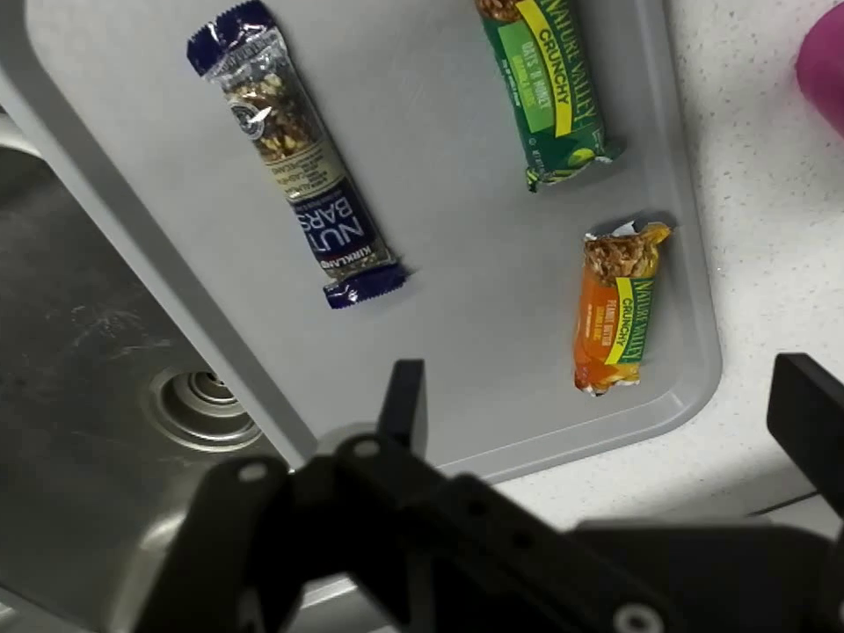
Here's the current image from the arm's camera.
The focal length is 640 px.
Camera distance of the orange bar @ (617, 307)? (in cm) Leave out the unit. 38.1
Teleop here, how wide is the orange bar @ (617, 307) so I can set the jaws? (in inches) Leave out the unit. 1.7
